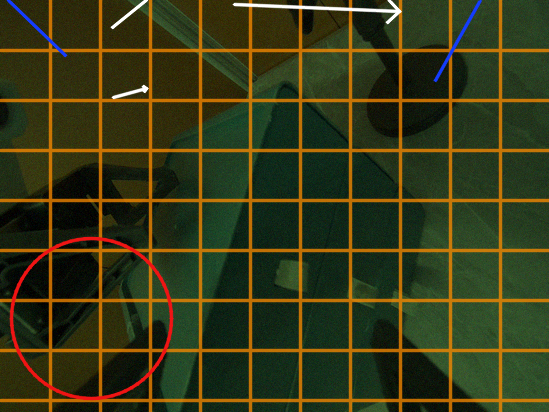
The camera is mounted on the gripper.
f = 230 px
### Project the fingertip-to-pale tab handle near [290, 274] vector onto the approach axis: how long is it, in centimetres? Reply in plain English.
Measured along the approach axis, the fingertips are short of the pale tab handle near [290, 274] by 3.3 cm.

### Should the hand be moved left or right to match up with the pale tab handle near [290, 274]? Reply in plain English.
Relative to the end effector, the pale tab handle near [290, 274] falls on the right.

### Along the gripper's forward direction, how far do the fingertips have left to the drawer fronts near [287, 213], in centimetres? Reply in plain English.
Only counting the approach direction, the drawer fronts near [287, 213] are forward of the fingertip plane by 5.2 cm.

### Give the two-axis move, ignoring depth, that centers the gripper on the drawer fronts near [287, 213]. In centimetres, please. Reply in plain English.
Centering the claw on the drawer fronts near [287, 213] means moving it 0.8 cm to the right and 2.3 cm up.

